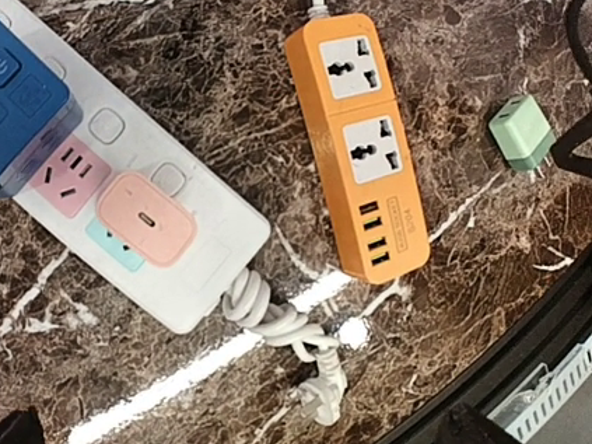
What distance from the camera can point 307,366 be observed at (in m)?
0.30

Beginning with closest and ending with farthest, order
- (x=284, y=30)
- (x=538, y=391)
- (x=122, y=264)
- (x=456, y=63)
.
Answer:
(x=122, y=264) → (x=284, y=30) → (x=456, y=63) → (x=538, y=391)

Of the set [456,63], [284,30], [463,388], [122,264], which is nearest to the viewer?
[122,264]

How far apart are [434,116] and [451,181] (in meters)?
0.05

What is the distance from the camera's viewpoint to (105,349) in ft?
0.85

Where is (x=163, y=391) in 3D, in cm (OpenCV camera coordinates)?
(-7.9, 10.5, 27.4)

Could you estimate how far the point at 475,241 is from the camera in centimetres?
34.6

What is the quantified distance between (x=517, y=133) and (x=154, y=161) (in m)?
0.25

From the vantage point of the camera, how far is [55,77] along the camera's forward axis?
16.1 cm

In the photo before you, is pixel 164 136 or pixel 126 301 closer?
pixel 164 136

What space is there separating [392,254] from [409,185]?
42 mm

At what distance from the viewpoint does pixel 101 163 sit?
8.82 inches

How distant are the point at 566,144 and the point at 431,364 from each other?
0.18m

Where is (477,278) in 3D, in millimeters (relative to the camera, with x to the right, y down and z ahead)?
(139, 44, 349)

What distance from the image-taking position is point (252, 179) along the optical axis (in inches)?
11.15

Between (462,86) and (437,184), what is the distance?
7.7 cm

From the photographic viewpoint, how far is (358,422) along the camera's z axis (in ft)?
1.06

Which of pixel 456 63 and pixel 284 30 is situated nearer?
pixel 284 30

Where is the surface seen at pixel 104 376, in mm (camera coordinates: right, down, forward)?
(-112, 94, 261)

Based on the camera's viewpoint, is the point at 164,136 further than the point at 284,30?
No

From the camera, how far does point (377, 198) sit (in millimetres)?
278

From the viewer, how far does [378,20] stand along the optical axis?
0.30m
